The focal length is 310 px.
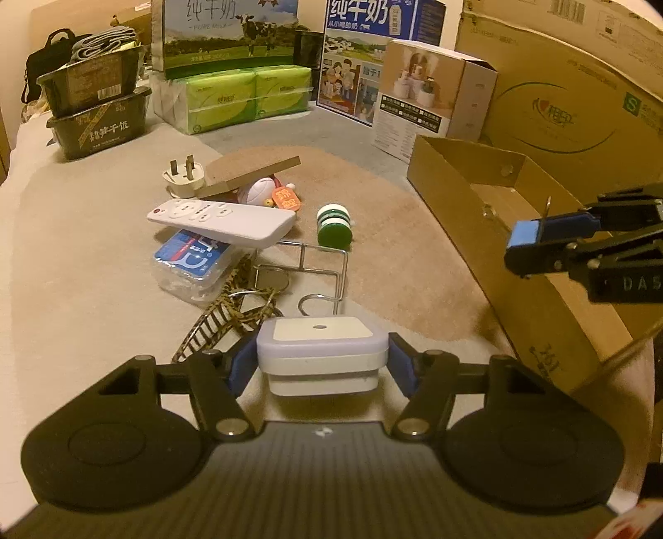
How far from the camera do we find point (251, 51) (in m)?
0.469

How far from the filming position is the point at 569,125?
0.313m

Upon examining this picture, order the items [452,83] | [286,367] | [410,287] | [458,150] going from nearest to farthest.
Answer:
[286,367]
[410,287]
[452,83]
[458,150]

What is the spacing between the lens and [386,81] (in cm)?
39.4

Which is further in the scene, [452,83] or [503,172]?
[503,172]

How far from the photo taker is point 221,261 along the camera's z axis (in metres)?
0.209

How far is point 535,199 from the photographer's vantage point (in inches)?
15.06

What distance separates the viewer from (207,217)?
211mm

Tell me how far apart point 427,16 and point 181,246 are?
0.504 meters

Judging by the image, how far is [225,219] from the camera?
0.204 meters

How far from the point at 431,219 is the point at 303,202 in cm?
14.2

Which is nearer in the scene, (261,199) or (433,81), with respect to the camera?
(261,199)

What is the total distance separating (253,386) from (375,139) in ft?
1.357

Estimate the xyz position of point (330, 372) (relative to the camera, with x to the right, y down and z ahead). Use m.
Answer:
(0.003, 0.048, 0.131)

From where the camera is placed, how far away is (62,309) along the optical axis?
0.187 meters

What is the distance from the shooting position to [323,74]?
0.563m

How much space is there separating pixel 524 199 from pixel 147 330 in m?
0.511

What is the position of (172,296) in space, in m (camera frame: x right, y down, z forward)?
(-0.115, 0.026, 0.215)

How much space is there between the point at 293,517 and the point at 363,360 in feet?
0.320

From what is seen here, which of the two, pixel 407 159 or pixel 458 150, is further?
pixel 407 159

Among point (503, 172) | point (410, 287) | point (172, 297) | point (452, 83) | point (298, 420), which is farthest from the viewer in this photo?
point (503, 172)

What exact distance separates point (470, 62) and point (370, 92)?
0.775ft

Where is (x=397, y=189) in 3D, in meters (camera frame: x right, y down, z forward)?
(0.092, -0.090, 0.368)
